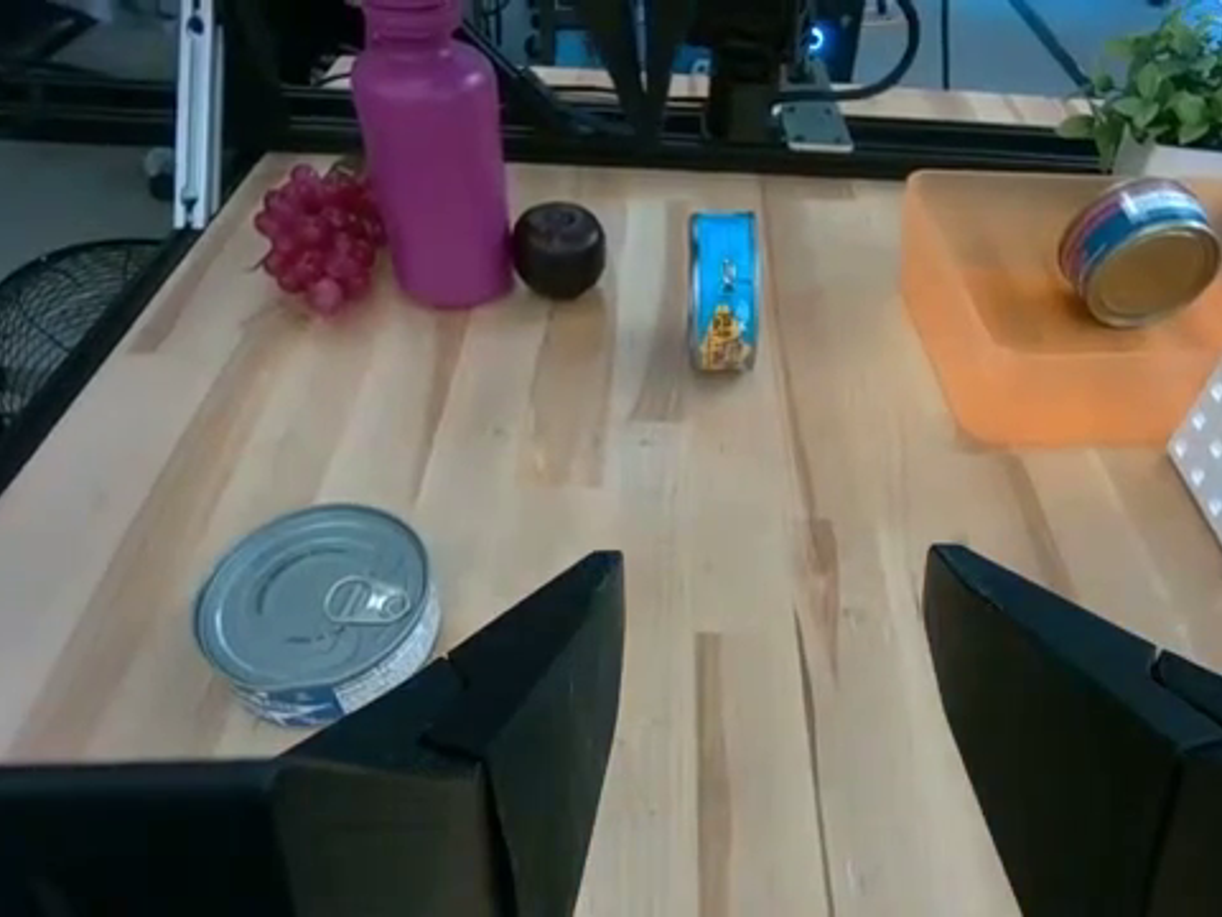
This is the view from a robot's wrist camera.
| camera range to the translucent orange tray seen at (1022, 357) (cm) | 39.5 |
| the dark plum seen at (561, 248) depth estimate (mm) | 479 |
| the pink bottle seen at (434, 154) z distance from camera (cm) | 42.8 |
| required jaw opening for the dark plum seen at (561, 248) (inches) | 2.2 |
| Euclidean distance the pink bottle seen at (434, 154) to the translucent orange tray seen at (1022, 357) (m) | 0.314 |
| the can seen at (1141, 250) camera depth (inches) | 19.1 |
